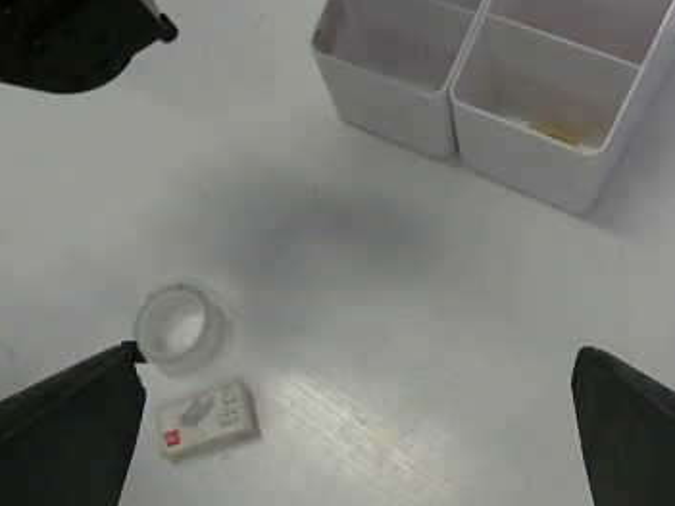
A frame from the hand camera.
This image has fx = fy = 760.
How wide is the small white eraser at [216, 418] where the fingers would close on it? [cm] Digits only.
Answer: 3.0
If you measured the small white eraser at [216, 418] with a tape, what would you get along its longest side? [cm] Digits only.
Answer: 5.5
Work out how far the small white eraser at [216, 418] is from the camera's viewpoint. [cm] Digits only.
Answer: 42.9
